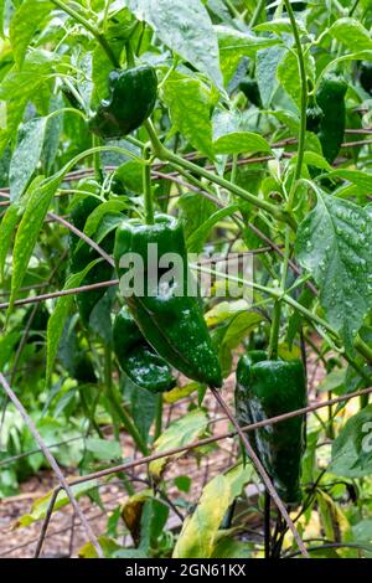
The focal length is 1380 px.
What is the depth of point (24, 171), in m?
0.873
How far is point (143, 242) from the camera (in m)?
0.868
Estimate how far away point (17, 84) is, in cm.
87.9
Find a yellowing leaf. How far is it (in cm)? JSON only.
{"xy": [210, 514], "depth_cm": 112.7}
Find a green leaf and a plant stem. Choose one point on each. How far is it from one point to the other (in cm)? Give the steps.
Green leaf: pixel (30, 230), depth: about 84.8 cm
Plant stem: pixel (226, 185), depth: about 86.8 cm
Difference across the image: about 12.5 cm
Depth difference = 86.8 - 84.8 = 2.0 cm
Distance = sqrt(difference across the image^2 + depth difference^2) = sqrt(12.5^2 + 2.0^2) = 12.7 cm
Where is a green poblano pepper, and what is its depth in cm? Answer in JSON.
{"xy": [168, 299], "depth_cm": 88.3}
